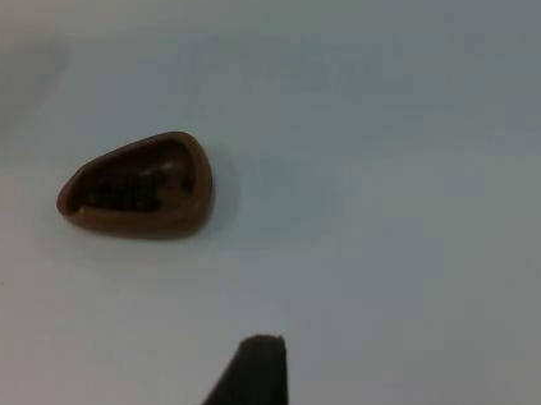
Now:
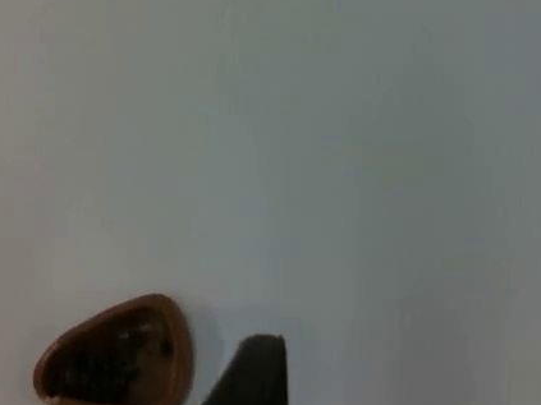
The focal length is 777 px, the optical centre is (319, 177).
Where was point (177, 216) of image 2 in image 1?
[198, 88]
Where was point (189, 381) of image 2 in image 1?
[210, 202]
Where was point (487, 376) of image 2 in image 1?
[501, 196]
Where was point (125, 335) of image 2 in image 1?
[149, 170]
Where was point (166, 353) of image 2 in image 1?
[188, 185]
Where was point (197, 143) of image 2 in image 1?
[218, 36]
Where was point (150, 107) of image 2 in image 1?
[174, 12]
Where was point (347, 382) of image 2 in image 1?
[364, 205]
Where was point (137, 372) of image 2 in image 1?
[159, 200]
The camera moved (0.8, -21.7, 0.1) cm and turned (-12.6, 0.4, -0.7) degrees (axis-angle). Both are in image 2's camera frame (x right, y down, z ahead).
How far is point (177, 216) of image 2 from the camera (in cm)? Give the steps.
In image 1: (198, 88)
Lens distortion: small
Without the rotation = (198, 88) rotated by (12.6, -0.4, 0.7) degrees = (188, -94)
Disparity in y = -94 − 216 = -310 px
Pixels from centre = -94 − 177 = -271 px
Depth = (focal length × move down − pixels from centre × move ahead) ÷ disparity = (777 × (-21.7) − (-271) × 0.1) ÷ (-310) = (-16860.9 − (-27.1)) ÷ (-310) = -16833.8 ÷ (-310) = 54.3 cm
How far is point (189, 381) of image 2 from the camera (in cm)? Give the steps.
In image 1: (210, 202)
Lens distortion: small
Without the rotation = (210, 202) rotated by (12.6, -0.4, 0.7) degrees = (203, 28)
Disparity in y = 28 − 381 = -353 px
Pixels from centre = 28 − 177 = -149 px
Depth = (focal length × move down − pixels from centre × move ahead) ÷ disparity = (777 × (-21.7) − (-149) × 0.1) ÷ (-353) = (-16860.9 − (-14.9)) ÷ (-353) = -16846 ÷ (-353) = 47.7 cm
